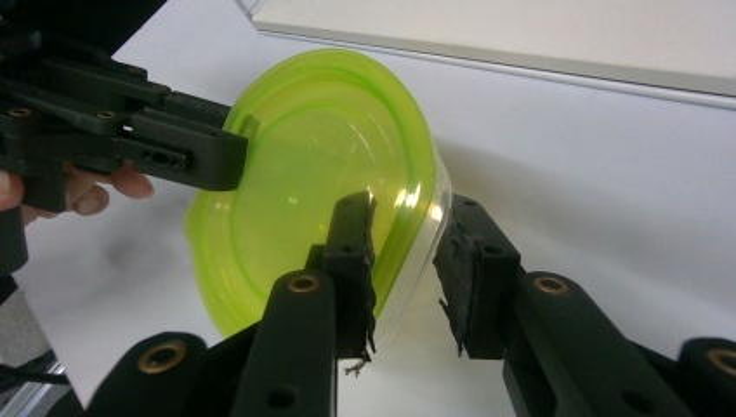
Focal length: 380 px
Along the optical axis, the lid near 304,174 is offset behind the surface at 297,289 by six centimetres.
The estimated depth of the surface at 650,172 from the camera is fifteen centimetres.
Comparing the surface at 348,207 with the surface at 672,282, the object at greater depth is the surface at 672,282.
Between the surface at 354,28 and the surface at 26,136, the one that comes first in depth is the surface at 26,136.
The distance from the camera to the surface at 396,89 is eleven centimetres.
